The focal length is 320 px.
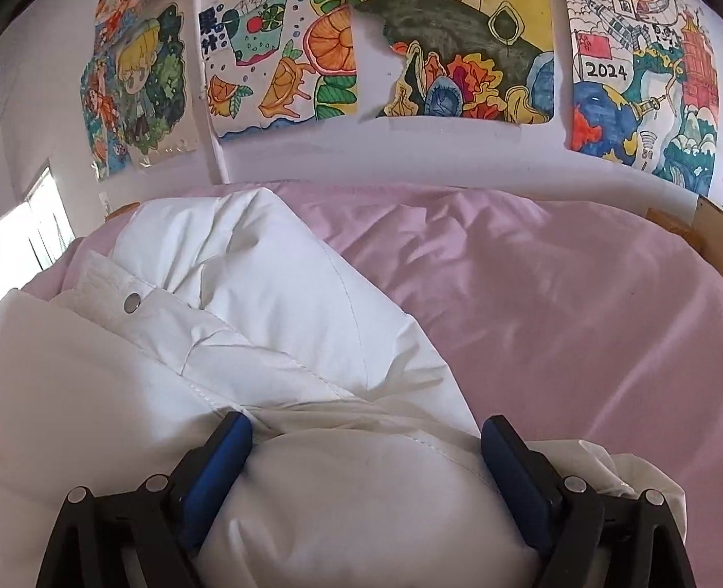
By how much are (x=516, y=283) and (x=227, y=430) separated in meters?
0.202

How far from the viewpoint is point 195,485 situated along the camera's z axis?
62 mm

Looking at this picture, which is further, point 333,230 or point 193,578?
point 333,230

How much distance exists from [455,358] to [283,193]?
1.038ft

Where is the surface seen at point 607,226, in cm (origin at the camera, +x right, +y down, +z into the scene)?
(23.6, -7.5, 23.4)

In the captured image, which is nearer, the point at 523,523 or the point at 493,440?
the point at 523,523

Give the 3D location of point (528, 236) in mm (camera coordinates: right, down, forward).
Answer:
(149, -55, 254)

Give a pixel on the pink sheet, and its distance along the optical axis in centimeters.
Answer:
[579, 311], 16.7 centimeters

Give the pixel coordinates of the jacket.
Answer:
[271, 295]

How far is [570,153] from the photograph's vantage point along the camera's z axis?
325 millimetres

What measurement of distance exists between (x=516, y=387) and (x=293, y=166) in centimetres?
45.4

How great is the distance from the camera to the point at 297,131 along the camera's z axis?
1.417 ft

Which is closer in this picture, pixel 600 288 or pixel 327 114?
pixel 600 288

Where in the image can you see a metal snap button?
(131, 301)

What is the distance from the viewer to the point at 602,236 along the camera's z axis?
0.732ft

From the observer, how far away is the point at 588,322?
0.517 feet

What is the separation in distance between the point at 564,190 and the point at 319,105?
1.192 ft

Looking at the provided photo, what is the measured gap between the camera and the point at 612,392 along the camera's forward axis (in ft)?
0.382

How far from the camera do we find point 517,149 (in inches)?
13.98

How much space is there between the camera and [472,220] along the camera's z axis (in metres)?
0.293
